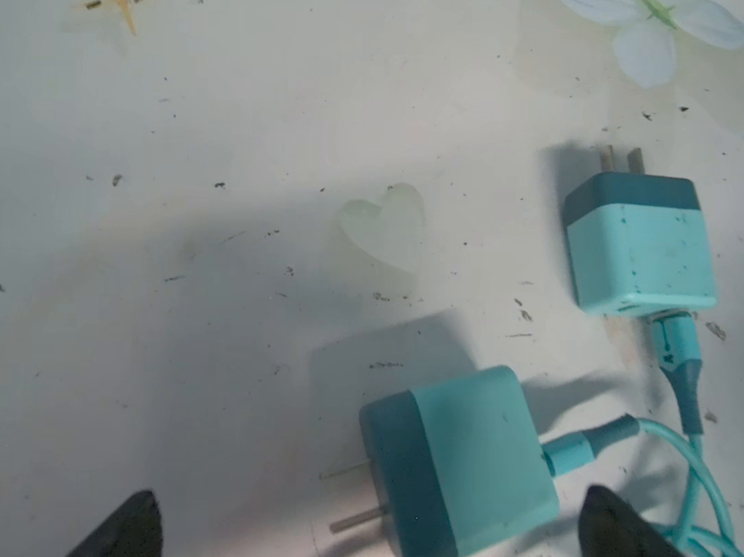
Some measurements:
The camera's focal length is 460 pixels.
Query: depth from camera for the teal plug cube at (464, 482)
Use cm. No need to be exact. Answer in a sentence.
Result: The scene depth at the teal plug cube at (464, 482) is 12 cm.
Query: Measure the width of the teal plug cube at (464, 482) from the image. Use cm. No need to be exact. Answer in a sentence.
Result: A grasp on the teal plug cube at (464, 482) requires a jaw opening of about 5 cm.
